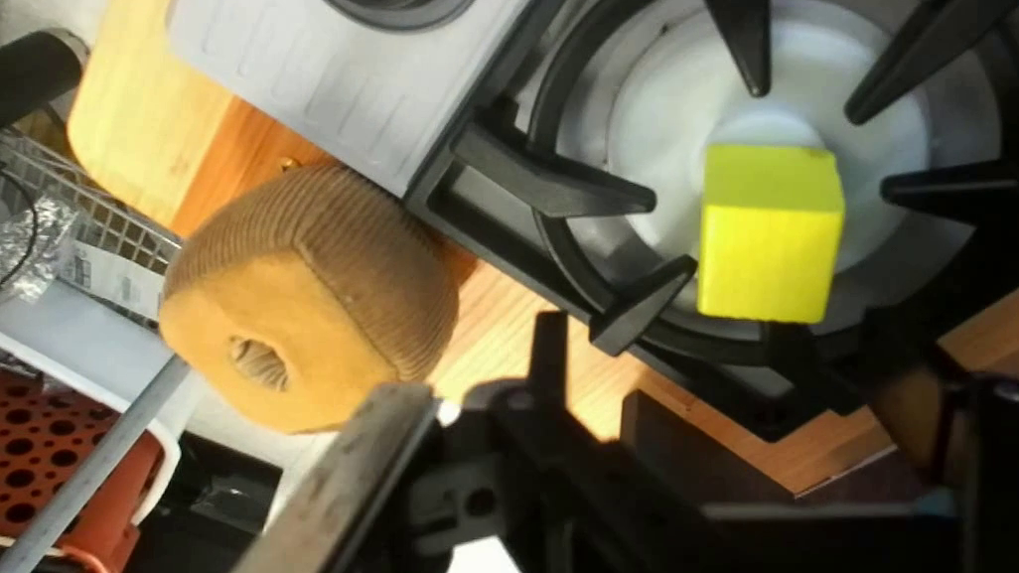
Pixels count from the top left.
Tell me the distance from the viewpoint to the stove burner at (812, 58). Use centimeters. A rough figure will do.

15 cm

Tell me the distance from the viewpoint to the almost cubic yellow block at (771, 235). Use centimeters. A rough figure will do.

15 cm

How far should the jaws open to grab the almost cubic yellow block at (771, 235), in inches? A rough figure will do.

1 in

